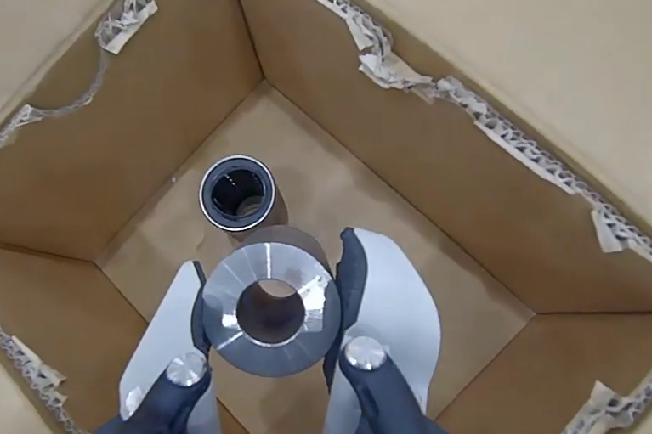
| the silvery metal cylinder at [252, 318] aperture needed (meters) | 0.035 |
| estimated depth of the silvery metal cylinder at [252, 318] (meters) | 0.105 |
